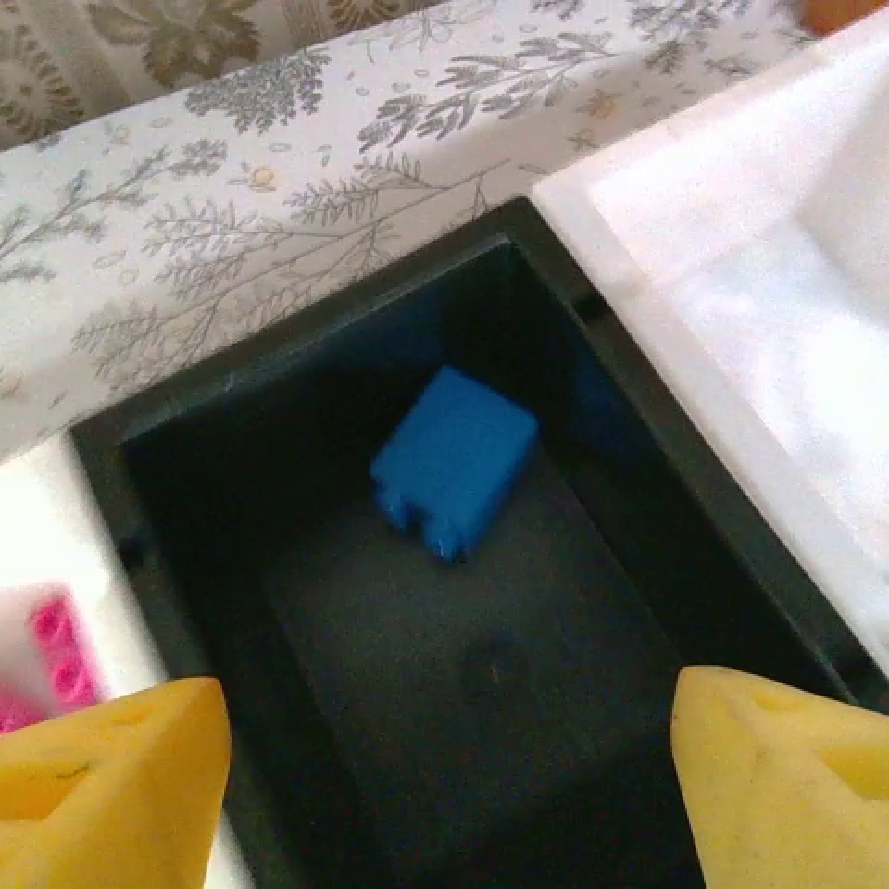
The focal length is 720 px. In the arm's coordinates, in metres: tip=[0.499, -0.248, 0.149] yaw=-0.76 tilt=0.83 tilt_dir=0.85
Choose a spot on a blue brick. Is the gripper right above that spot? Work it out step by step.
Blue brick: at (454, 460)
Where the gripper would land: (465, 723)
Offset right in the image ≈ 0.000 m
Offset up in the image ≈ 0.067 m
Image right, in the arm's axes = (cos(yaw), sin(yaw)) = (cos(-0.76), sin(-0.76)) = (0.725, -0.689)
Image up, in the arm's axes = (-sin(yaw), cos(yaw)) = (0.689, 0.725)
Move = offset right · image right + offset up · image up = 0.000 · (0.725, -0.689) + 0.067 · (0.689, 0.725) = (0.046, 0.049) m
Goal = tip + move = (0.499, -0.248) + (0.046, 0.049) = (0.545, -0.199) m
Length of the move = √(0.046² + 0.049²) = 0.067 m
Lined up (within 0.02 m)? 0.067 ≥ 0.02, so no
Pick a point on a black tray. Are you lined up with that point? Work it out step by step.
Black tray: at (310, 325)
Where the gripper would land: (465, 723)
Offset right in the image ≈ -0.032 m
Offset up in the image ≈ 0.084 m
Image right, in the arm's axes = (cos(yaw), sin(yaw)) = (cos(-0.76), sin(-0.76)) = (0.725, -0.689)
Image up, in the arm's axes = (-sin(yaw), cos(yaw)) = (0.689, 0.725)
Move = offset right · image right + offset up · image up = -0.032 · (0.725, -0.689) + 0.084 · (0.689, 0.725) = (0.035, 0.083) m
Goal = tip + move = (0.499, -0.248) + (0.035, 0.083) = (0.534, -0.165) m
Length of the move = √(0.035² + 0.083²) = 0.090 m
Lined up (within 0.02 m)? 0.090 ≥ 0.02, so no
